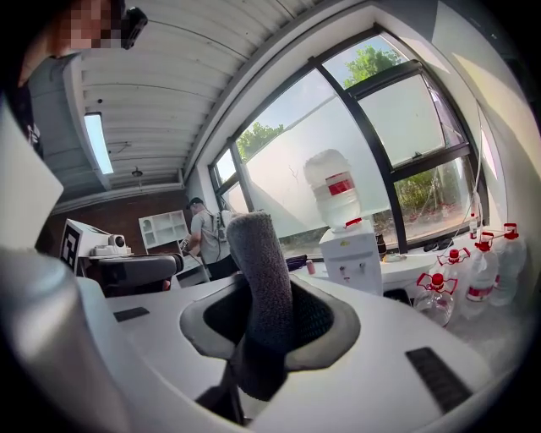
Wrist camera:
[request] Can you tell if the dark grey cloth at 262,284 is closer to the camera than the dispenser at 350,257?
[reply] yes
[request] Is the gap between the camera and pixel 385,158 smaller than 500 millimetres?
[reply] no
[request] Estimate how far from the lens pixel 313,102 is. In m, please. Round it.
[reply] approx. 1.10 metres
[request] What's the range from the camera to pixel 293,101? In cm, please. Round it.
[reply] approx. 123 centimetres
